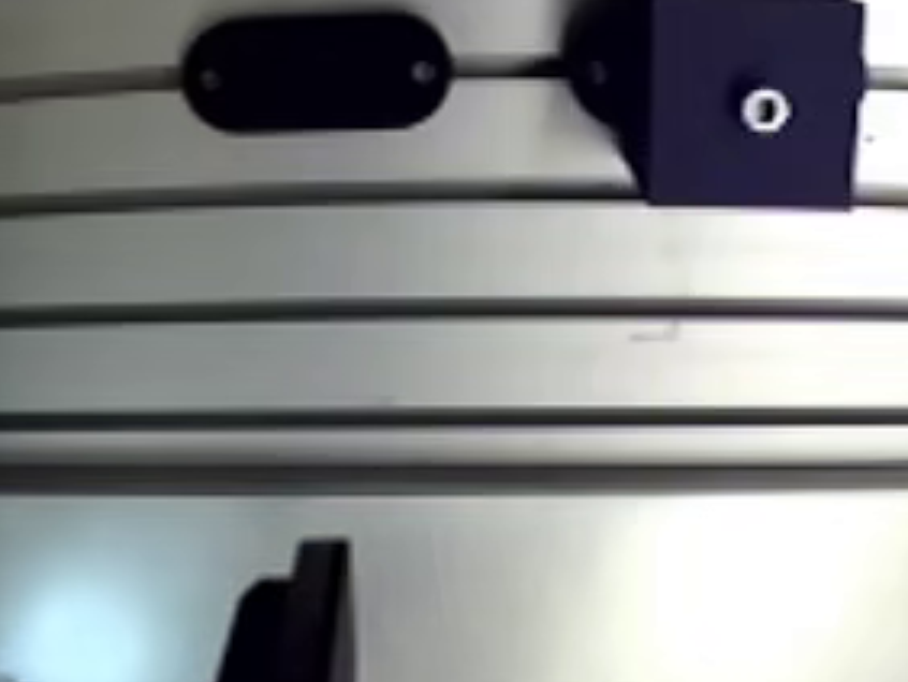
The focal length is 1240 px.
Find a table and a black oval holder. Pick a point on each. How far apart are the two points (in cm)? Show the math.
Table: pixel (465, 352), depth ≈ 51.9 cm
Black oval holder: pixel (317, 72), depth ≈ 45.1 cm
Gap in the image plane ≈ 11.7 cm
Depth gap = 51.9 − 45.1 = 6.8 cm
Distance = √(gap in the image plane² + depth gap²) = √(11.7² + 6.8²) = 13.5 cm
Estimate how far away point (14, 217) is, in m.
0.498
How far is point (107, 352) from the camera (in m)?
0.523
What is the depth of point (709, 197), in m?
0.416
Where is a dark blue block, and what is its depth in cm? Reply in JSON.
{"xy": [738, 98], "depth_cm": 39.8}
